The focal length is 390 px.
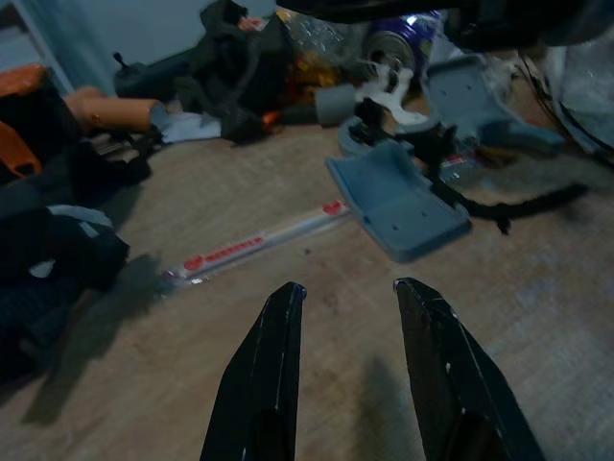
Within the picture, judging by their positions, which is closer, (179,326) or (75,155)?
(179,326)

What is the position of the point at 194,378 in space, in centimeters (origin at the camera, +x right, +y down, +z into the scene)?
(-5.4, 7.0, 17.7)

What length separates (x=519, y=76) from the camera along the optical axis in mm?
305

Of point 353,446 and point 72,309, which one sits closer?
point 353,446

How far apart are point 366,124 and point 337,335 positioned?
0.186 meters

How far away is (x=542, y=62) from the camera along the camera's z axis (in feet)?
0.948

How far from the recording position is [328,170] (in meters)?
0.251

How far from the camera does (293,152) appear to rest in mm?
304

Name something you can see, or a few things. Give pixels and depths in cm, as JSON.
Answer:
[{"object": "wrapper", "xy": [254, 245], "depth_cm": 23.4}]

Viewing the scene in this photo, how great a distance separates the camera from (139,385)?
179 millimetres

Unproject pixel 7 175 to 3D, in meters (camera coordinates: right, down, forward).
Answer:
(-0.243, -0.040, 0.308)

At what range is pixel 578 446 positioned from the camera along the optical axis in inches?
5.12

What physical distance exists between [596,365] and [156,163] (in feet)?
1.051

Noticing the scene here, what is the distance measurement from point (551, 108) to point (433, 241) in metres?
0.148

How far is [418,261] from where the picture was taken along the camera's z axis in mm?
201

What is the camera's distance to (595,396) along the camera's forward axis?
5.51 inches

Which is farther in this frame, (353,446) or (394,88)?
(394,88)

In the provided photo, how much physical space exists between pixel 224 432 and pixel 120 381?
5.89 inches
